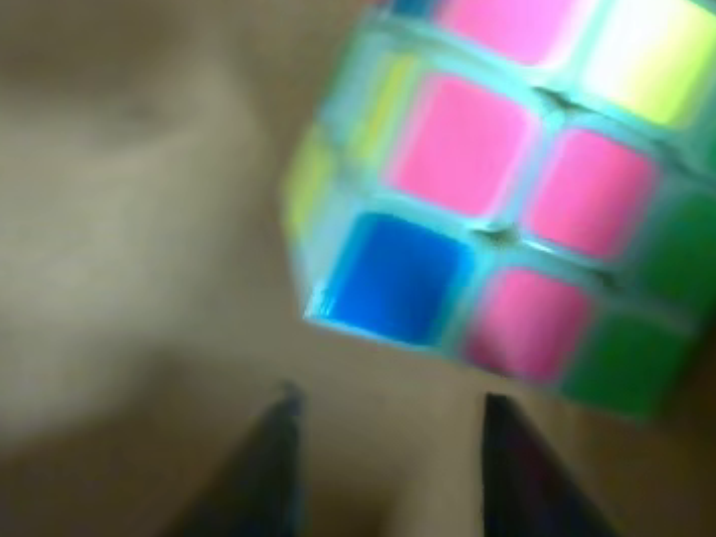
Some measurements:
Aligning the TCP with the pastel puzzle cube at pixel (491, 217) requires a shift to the right.
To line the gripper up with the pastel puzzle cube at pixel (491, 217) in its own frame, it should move 1.6 cm right and 3.2 cm up.
